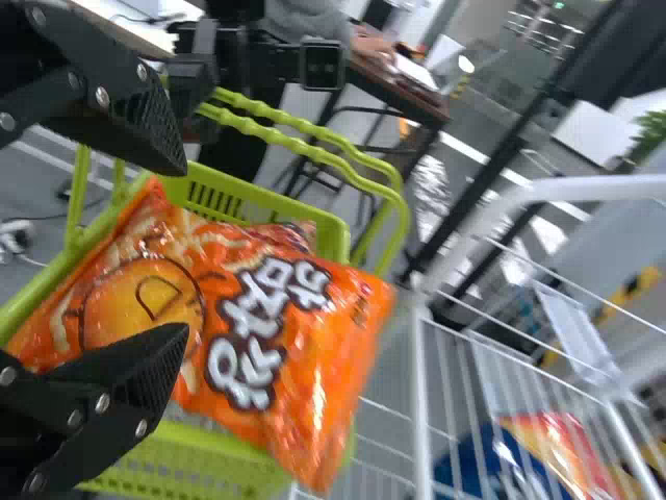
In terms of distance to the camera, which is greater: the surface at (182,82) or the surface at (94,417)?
Of the surface at (182,82) and the surface at (94,417), the one farther from the camera is the surface at (182,82).
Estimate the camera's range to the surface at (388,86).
Relative to the camera, the surface at (388,86) sits at a depth of 1121 mm.
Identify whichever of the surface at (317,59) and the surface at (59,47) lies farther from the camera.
In this photo, of the surface at (317,59) and the surface at (59,47), the more distant one is the surface at (317,59).
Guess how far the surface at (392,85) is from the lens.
The camera's distance to the surface at (392,85) comes out to 1125 mm.
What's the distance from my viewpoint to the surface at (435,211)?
The estimated depth of the surface at (435,211) from the camera is 3000 mm.
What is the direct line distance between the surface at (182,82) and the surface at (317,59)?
A string stretched from the surface at (182,82) to the surface at (317,59) would measure 163 mm.
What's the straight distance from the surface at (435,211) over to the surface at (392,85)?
As the crow flies, the surface at (435,211) to the surface at (392,85) is 1966 mm.
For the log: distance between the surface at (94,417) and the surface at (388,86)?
The straight-line distance between the surface at (94,417) and the surface at (388,86) is 1142 mm.
